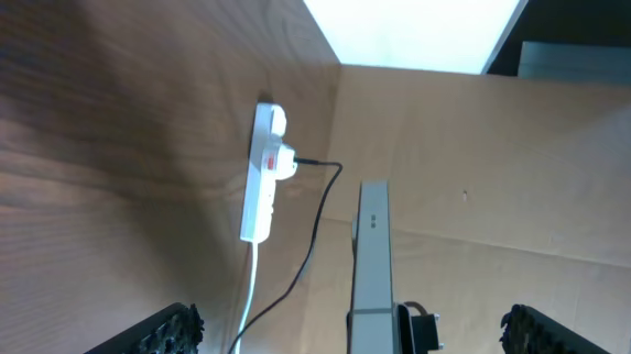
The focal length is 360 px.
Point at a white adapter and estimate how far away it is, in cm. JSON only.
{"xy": [272, 165], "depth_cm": 49.9}
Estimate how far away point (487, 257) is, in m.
0.86
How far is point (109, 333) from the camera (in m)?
0.31
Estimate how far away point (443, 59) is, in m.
0.83
